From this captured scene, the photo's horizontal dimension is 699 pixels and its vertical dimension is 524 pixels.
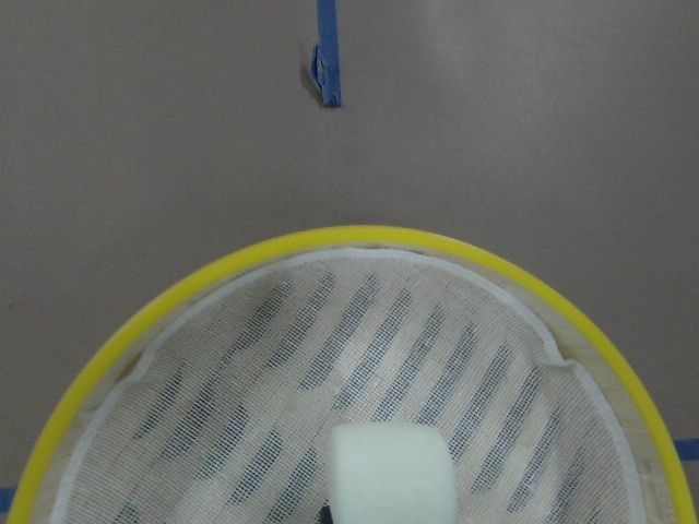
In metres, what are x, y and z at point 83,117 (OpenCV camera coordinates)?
(-0.127, -0.070, 0.242)

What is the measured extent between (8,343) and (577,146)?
28.6cm

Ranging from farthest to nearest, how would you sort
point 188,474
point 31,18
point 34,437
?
point 31,18
point 34,437
point 188,474

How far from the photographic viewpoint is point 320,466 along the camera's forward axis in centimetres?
19.5

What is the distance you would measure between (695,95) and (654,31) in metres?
0.043

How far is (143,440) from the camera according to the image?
18.6cm

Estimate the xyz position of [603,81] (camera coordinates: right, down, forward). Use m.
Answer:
(0.137, -0.099, 0.272)

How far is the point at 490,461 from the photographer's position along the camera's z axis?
20.1 centimetres

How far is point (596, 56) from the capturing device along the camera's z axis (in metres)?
0.275

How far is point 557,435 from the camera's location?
20.3 cm

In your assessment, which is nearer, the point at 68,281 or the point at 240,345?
the point at 240,345

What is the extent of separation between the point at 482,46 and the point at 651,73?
96 mm

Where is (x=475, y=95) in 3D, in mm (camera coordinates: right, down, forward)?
(65, -88, 263)

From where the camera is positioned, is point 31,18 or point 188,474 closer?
point 188,474

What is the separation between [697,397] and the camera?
243mm

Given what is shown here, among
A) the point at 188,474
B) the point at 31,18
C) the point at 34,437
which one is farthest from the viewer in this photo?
the point at 31,18

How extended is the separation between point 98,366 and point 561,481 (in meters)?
0.176

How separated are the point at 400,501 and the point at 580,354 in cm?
10.6

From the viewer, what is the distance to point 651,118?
0.888ft

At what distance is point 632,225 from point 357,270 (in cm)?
15.3

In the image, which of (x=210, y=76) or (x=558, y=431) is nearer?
(x=558, y=431)

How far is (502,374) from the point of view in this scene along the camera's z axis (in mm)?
208

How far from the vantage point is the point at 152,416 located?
188 mm
